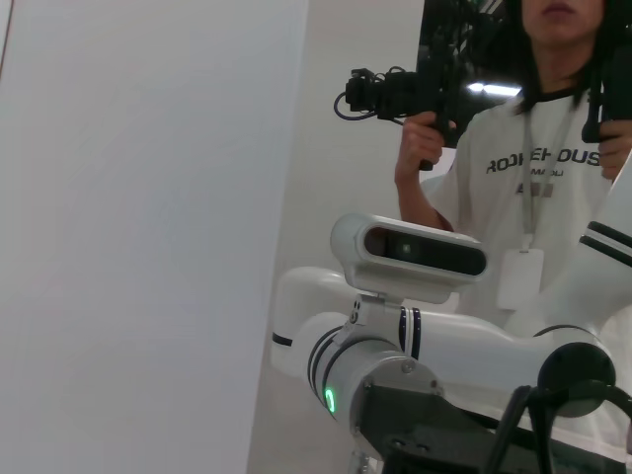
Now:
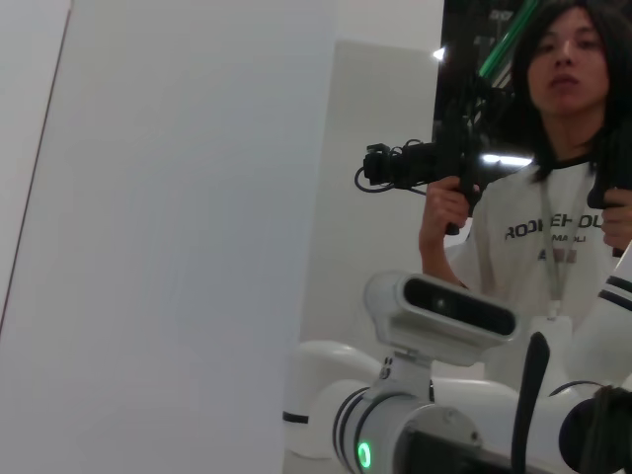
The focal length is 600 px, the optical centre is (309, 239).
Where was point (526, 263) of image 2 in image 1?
[504, 196]
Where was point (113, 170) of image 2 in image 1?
[83, 87]
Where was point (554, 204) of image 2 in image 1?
[536, 138]
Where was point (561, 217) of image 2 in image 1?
[541, 151]
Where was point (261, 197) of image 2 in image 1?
[238, 121]
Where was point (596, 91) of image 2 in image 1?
[590, 22]
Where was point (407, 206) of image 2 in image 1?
[389, 135]
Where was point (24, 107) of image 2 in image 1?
out of view
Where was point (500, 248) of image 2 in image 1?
[480, 181]
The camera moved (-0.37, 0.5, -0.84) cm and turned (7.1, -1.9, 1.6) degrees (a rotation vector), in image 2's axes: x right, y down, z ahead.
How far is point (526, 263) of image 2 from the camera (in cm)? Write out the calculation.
Match in image 1: (504, 196)
Lens distortion: small
With the camera's turn undone = (504, 196) rotated by (-7.1, 1.9, -1.6) degrees = (526, 265)
Parallax in y = 265 - 263 = 2 px, too small to triangulate
Depth: about 111.8 cm
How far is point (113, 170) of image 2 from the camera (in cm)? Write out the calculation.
Match in image 1: (83, 87)
Lens distortion: small
With the camera's turn undone = (83, 87) rotated by (-7.1, 1.9, -1.6) degrees = (107, 171)
Parallax in x = 107 - 113 = -6 px, too small to triangulate
Depth: about 82.2 cm
